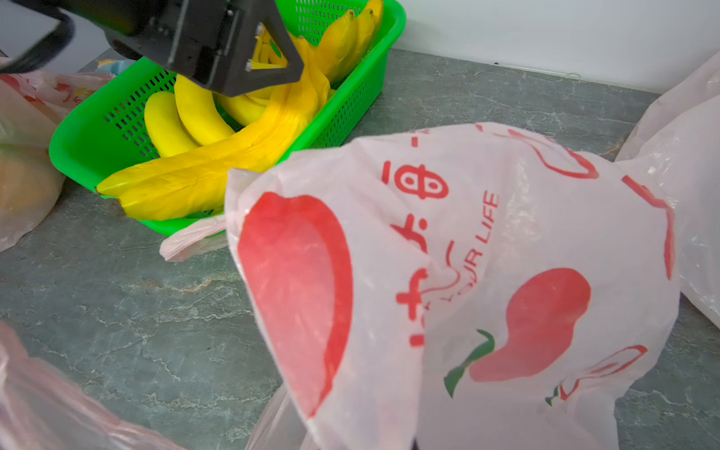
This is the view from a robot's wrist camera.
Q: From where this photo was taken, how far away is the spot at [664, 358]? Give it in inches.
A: Approximately 9.3 in.
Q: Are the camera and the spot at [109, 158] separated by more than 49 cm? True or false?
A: false
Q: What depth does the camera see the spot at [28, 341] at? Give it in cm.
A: Maybe 31.3 cm.
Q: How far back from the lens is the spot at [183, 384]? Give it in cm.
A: Close to 27.5 cm.
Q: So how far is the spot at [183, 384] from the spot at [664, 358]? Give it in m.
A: Somewhere around 0.407 m.
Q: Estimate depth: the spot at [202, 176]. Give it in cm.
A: Depth: 25.1 cm.
